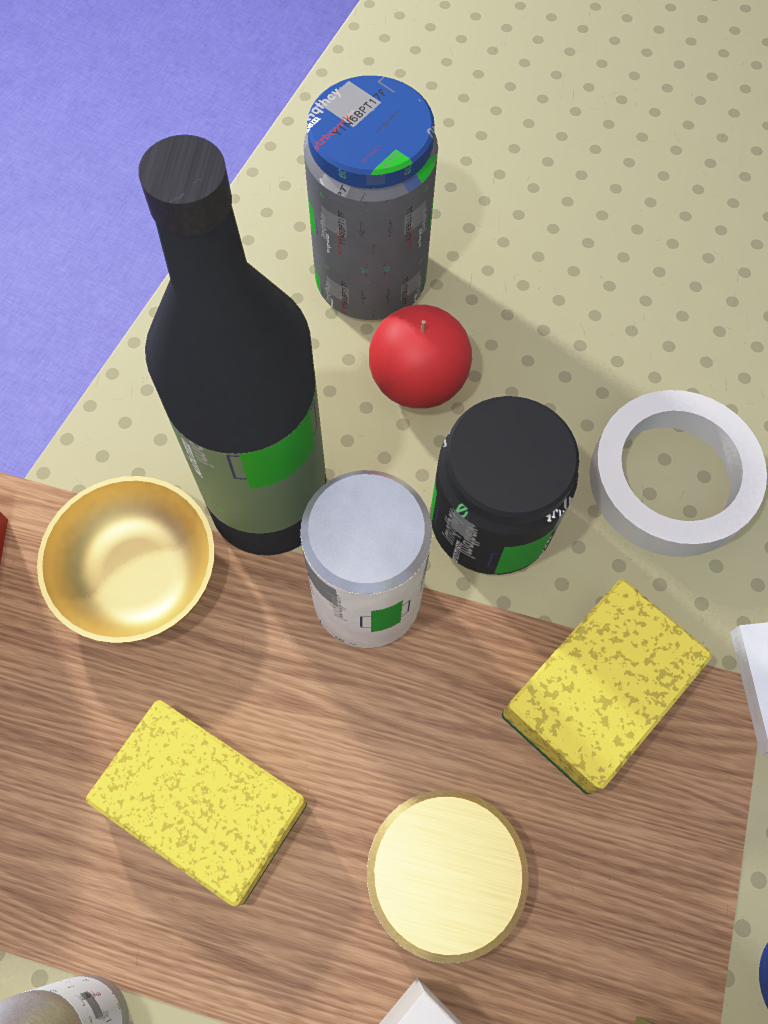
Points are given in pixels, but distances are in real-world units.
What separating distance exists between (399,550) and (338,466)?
0.162 m

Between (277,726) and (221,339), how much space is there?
0.840ft

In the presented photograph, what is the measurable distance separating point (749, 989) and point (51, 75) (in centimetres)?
158.3

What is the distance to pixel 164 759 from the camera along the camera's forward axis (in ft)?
1.700

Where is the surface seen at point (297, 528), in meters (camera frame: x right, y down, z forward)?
(-0.052, 0.010, 0.568)

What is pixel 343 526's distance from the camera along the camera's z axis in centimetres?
47.1

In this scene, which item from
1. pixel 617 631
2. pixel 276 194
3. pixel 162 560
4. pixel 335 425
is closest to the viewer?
pixel 617 631

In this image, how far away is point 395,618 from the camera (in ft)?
1.709

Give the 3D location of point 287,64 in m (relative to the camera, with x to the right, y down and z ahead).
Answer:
(-0.157, -0.730, 1.546)

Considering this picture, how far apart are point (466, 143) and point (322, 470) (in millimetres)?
321

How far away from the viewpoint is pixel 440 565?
0.593 metres

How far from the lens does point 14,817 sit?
534 millimetres

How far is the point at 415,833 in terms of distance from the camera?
0.501 meters

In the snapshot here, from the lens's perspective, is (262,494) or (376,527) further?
(262,494)

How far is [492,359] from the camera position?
64.8 cm

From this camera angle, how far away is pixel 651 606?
0.547m

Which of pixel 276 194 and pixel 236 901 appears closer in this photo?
pixel 236 901
